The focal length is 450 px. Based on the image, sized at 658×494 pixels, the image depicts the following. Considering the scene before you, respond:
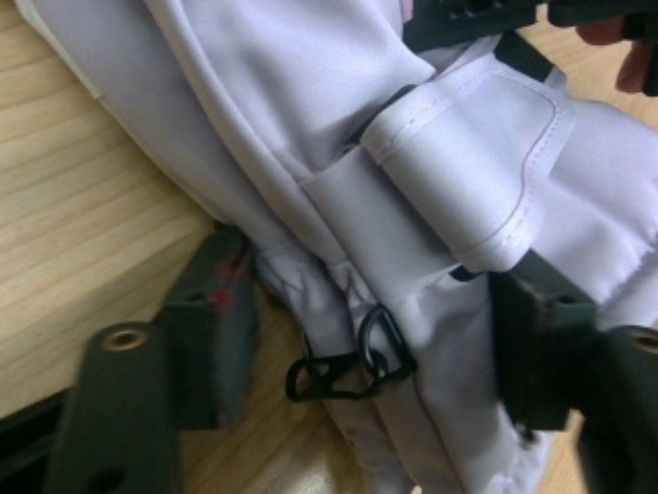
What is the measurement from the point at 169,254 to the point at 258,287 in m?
0.024

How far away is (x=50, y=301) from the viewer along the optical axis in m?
0.088

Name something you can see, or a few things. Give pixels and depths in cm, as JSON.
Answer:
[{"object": "small black clip", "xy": [348, 361], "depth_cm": 8.7}]

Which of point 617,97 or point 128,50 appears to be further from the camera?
point 617,97

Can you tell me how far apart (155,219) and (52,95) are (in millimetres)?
38

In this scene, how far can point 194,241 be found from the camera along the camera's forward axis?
103mm

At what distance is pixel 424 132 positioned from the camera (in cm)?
7.2

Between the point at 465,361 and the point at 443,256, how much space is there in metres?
0.020

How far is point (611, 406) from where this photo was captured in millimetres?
64

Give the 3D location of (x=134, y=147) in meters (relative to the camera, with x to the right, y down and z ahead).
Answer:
(-0.048, -0.024, 0.107)

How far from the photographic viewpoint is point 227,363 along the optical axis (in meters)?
0.073

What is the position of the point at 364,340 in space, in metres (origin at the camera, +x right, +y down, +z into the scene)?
(0.007, 0.017, 0.083)

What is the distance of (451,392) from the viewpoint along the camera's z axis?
0.083 m

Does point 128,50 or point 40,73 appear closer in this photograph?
point 128,50

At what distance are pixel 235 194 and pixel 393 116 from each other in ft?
0.112

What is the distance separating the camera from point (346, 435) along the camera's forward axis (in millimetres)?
94

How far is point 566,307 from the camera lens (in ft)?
0.229

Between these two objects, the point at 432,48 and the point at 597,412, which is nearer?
the point at 597,412
